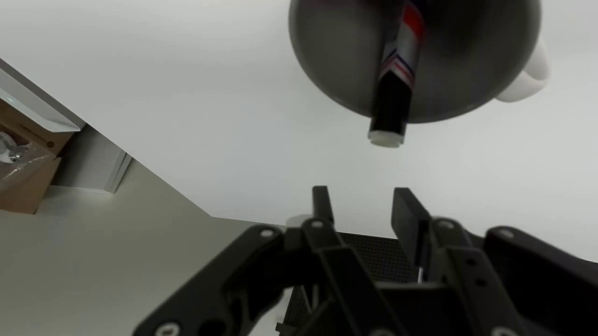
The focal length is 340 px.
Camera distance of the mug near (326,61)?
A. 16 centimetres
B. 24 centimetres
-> A.
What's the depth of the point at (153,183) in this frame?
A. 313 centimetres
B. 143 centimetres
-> B.
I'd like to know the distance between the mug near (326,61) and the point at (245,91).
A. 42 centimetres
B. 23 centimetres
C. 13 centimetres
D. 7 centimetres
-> B.
